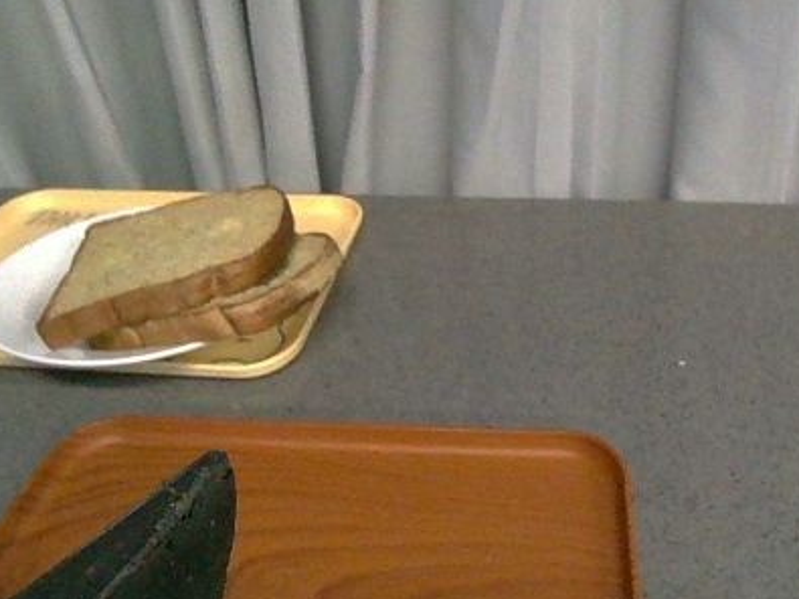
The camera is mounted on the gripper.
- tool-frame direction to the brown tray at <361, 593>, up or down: down
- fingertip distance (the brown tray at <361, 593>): 0.296 metres
